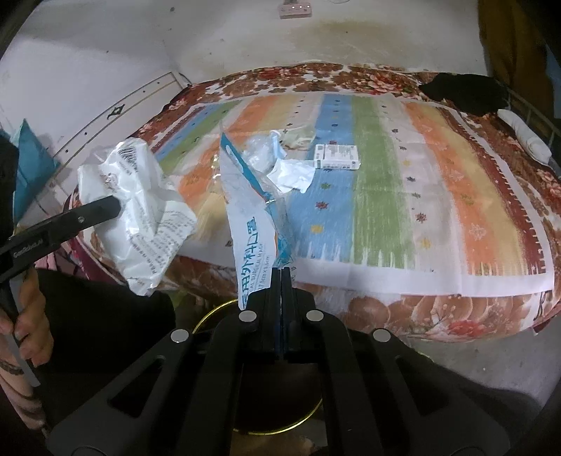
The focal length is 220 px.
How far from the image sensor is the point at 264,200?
0.548 feet

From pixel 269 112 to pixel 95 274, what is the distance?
3.029ft

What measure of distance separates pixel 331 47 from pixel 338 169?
990 millimetres

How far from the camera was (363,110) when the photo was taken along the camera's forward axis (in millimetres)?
652

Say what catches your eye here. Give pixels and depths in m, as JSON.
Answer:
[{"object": "blue-and-white surgical mask package", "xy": [250, 224], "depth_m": 0.163}, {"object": "crumpled white paper", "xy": [292, 173], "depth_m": 0.427}, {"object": "small white box", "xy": [336, 157], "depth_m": 0.445}, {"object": "gold-rimmed bin", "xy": [213, 314], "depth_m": 0.346}, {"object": "bed", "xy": [438, 196], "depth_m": 0.350}]

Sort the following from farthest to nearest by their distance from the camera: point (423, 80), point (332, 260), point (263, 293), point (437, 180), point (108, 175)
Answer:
point (423, 80) > point (437, 180) > point (332, 260) > point (108, 175) > point (263, 293)

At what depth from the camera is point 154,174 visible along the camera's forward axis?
0.170 m

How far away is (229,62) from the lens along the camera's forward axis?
1.117 meters

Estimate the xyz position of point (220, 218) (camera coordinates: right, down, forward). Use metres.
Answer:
(-0.111, -0.007, 0.406)

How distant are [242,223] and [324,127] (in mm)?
535

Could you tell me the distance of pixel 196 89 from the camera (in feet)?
3.870

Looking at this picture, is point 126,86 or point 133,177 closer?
point 133,177

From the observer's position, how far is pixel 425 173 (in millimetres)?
401

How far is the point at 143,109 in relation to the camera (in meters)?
1.016

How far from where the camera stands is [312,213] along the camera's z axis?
0.375 metres

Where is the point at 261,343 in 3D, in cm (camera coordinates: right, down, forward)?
(-0.6, 4.2, 6.6)

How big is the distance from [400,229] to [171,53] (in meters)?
1.772

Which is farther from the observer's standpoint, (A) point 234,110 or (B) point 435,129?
(A) point 234,110
